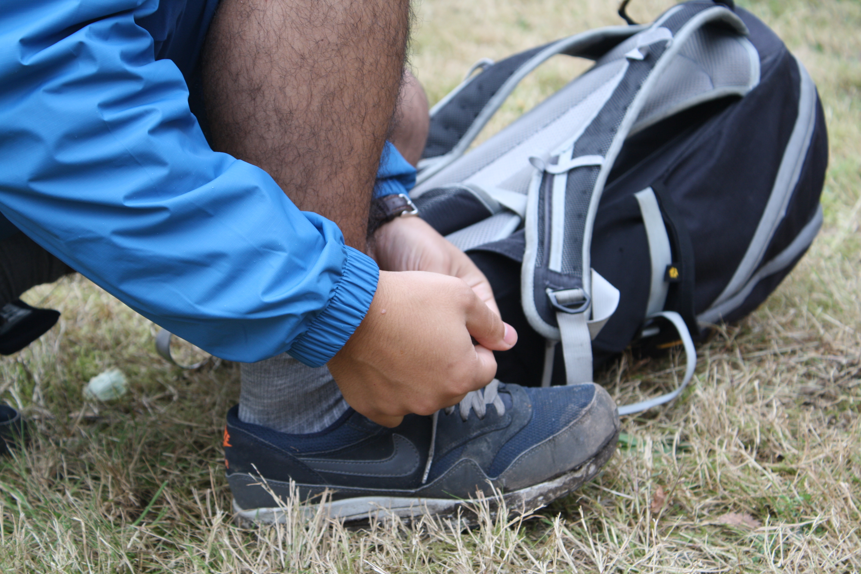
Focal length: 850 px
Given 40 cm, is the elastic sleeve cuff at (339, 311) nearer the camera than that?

no

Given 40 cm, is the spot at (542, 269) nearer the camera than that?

no

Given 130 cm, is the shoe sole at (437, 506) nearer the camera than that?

yes

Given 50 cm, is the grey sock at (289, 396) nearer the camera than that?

no

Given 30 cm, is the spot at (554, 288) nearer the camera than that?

no

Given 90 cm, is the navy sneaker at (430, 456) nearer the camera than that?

yes

